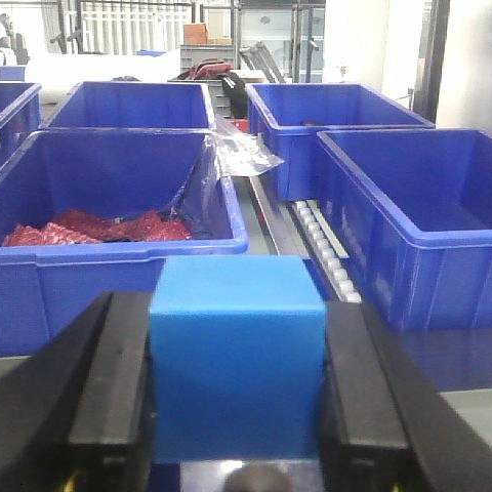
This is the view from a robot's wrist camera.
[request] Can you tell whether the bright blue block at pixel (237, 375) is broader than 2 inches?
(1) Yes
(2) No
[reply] 2
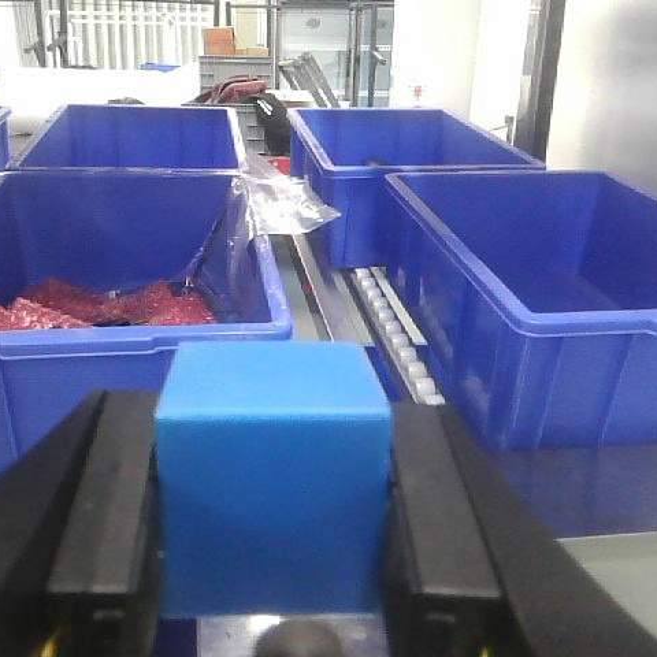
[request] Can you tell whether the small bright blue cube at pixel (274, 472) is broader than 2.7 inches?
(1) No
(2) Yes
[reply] 1
